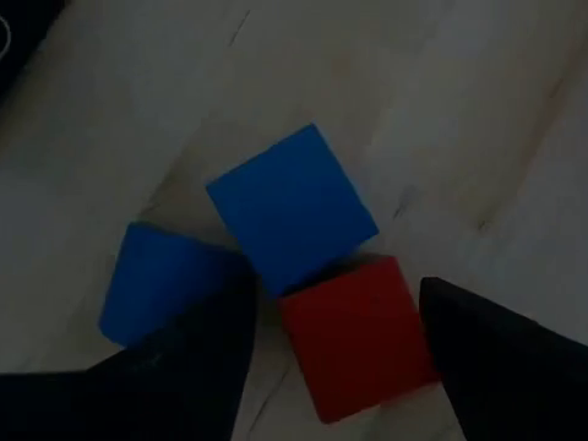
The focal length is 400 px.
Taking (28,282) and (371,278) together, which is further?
(28,282)

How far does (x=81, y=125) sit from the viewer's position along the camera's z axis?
130mm

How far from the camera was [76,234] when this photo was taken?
0.128 metres

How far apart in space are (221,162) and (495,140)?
0.286ft

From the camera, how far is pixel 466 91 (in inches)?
4.93

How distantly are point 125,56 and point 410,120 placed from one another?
0.095 metres

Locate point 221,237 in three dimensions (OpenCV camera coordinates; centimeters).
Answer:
(-2.3, 0.5, 12.6)

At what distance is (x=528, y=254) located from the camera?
0.397 ft

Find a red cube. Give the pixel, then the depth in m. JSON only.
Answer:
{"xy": [357, 331], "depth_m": 0.091}

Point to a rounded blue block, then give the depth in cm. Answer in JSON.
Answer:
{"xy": [162, 284], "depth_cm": 10.7}

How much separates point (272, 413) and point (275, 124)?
0.090 metres

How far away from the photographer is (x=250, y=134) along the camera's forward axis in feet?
0.419

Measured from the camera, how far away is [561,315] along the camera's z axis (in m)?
0.119

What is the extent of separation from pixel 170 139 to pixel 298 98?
43 millimetres

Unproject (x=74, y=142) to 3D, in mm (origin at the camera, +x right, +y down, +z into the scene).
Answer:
(-71, -25, 130)

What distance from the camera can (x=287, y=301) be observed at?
0.092 metres

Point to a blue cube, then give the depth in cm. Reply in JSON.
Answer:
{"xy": [290, 210], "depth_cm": 9.6}

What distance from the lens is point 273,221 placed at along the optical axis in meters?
0.097

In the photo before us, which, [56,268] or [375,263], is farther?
[56,268]
